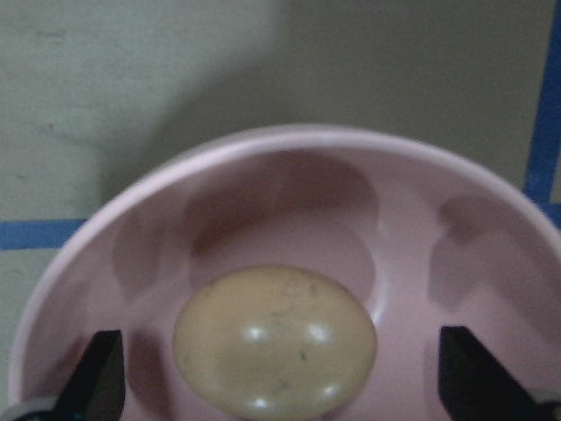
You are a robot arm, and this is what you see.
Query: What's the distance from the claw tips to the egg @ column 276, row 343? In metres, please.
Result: about 0.038 metres
